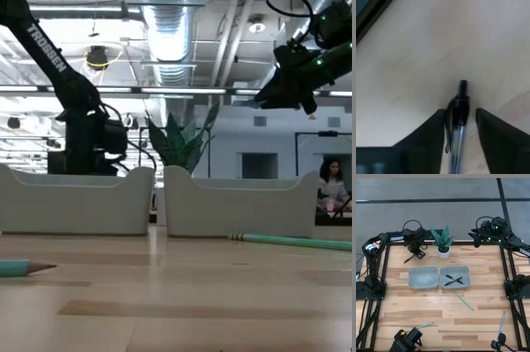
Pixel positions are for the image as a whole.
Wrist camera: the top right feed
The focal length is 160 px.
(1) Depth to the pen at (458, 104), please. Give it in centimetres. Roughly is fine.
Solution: 9 centimetres
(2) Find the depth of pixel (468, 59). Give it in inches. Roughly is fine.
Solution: 3 inches
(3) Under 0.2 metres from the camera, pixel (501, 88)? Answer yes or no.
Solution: yes
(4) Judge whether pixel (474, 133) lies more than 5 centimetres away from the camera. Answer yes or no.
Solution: yes
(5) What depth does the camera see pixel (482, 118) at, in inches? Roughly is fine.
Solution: 4 inches
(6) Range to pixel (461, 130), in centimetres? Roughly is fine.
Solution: 9 centimetres
